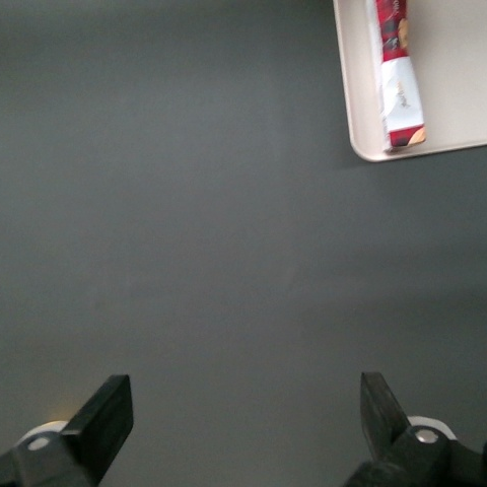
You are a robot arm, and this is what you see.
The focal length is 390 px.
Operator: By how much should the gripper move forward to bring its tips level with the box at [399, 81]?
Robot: Roughly 346 mm
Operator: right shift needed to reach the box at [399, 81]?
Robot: Yes
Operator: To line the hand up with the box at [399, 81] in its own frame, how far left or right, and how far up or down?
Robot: Right: 168 mm, then up: 200 mm
